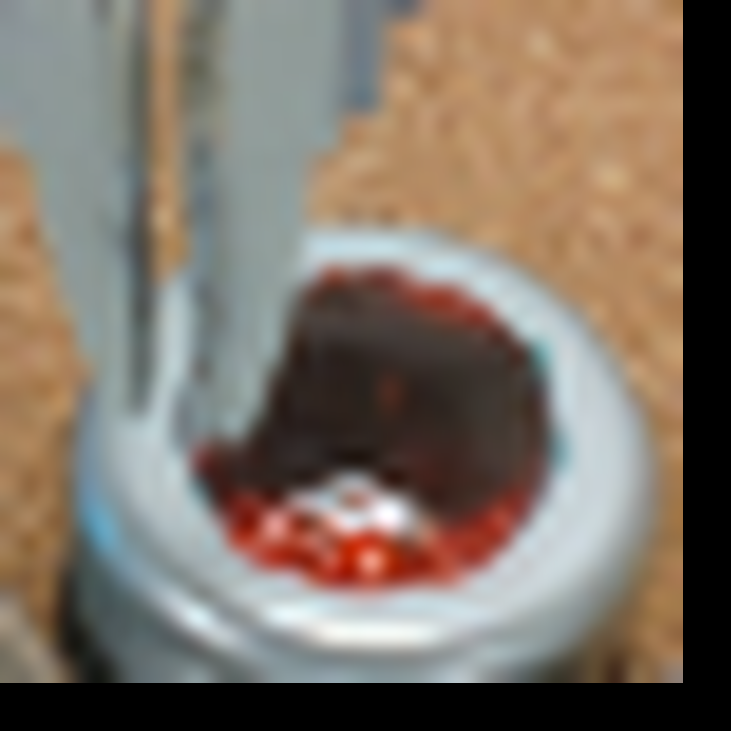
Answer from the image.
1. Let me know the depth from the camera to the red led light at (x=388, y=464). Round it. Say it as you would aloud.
Twenty-one centimetres.
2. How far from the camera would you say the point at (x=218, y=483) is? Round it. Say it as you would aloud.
Twenty-one centimetres.
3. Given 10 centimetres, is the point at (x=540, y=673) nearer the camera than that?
No.
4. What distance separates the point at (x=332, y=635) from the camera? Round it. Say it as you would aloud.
Twenty-one centimetres.
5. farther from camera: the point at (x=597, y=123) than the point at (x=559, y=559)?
Yes.
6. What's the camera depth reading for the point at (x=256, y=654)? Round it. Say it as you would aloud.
Twenty-one centimetres.
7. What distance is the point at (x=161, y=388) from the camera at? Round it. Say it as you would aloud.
Twenty-two centimetres.
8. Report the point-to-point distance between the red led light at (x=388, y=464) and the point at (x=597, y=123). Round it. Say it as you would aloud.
Eleven centimetres.
